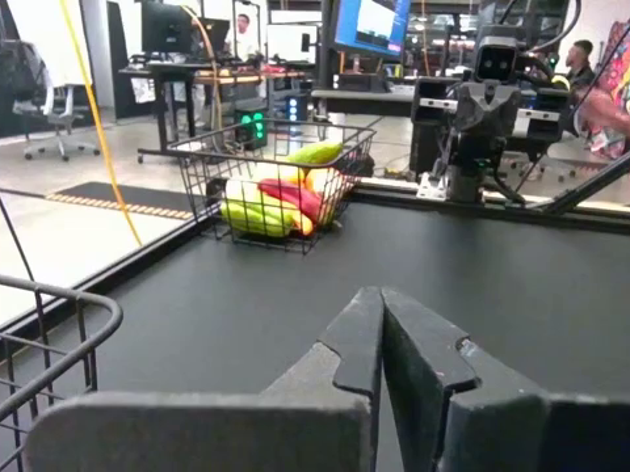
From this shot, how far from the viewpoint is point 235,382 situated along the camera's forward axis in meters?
0.33

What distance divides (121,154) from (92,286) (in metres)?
4.79

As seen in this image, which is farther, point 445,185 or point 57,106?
point 57,106

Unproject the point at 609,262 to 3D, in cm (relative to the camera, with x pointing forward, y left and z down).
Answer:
(54.2, -39.4, 3.6)

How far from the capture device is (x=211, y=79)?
464.4cm

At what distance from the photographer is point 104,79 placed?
5.25 metres

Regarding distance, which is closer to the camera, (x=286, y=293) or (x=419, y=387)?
(x=419, y=387)

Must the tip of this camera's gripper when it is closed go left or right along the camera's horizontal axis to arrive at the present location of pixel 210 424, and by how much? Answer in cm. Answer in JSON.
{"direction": "left", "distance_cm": 2.5}

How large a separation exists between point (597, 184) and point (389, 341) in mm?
705

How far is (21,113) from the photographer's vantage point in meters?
4.52

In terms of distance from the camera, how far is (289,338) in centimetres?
38.5

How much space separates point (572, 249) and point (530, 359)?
0.29 meters

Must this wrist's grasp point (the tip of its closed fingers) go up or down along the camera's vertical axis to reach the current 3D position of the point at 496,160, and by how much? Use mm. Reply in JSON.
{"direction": "up", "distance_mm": 143}

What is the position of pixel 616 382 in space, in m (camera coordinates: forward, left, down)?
(0.331, -0.248, 0.120)

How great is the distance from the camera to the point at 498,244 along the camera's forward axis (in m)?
0.59

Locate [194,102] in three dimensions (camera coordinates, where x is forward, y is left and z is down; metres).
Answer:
(4.945, 1.361, -1.518)

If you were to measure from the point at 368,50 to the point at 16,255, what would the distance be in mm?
2251

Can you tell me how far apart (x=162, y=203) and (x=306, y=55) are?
3.06 meters

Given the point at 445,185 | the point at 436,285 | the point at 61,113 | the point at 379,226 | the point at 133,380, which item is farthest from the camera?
the point at 61,113

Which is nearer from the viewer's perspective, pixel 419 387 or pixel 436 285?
pixel 419 387

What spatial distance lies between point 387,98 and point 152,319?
1.06 metres

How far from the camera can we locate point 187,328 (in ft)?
1.31

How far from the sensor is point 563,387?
1.065 feet

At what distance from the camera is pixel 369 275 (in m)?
0.50

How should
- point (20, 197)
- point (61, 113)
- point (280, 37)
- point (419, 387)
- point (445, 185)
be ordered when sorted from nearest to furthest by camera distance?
point (419, 387) < point (445, 185) < point (20, 197) < point (61, 113) < point (280, 37)

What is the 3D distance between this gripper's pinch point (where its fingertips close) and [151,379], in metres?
0.28

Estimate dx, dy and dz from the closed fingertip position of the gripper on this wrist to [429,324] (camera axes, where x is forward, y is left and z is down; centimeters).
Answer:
(-2.9, -0.5, -0.3)
